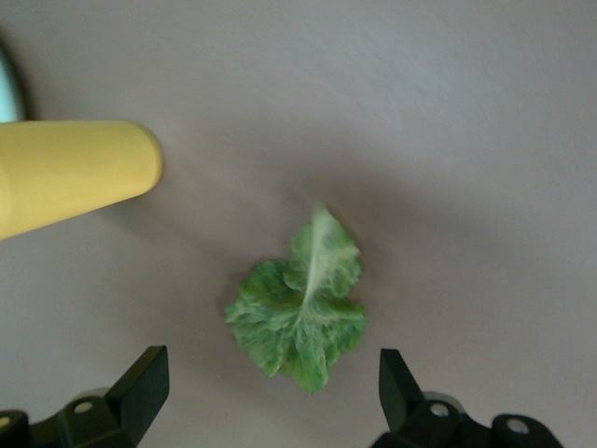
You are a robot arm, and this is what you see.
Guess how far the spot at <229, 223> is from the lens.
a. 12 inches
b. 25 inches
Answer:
a
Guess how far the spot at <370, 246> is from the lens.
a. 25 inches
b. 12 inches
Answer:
b
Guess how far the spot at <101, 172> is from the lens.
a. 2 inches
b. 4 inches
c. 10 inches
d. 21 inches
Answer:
c
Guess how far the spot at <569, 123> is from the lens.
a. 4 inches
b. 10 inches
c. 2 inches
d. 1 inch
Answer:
b
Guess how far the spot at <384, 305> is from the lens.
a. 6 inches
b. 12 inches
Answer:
b
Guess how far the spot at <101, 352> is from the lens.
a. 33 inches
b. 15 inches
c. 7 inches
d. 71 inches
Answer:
b
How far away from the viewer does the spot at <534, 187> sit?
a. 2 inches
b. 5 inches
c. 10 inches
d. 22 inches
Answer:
c
